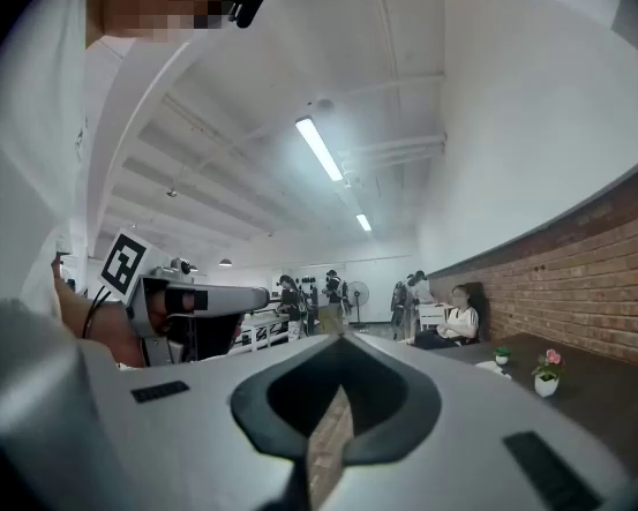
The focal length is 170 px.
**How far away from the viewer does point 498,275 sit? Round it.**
I'd say 1.1 meters.

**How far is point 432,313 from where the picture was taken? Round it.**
Somewhere near 2.0 meters.

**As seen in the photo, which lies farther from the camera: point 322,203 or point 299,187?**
It would be point 322,203.

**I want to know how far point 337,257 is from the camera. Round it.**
Around 5.3 meters.

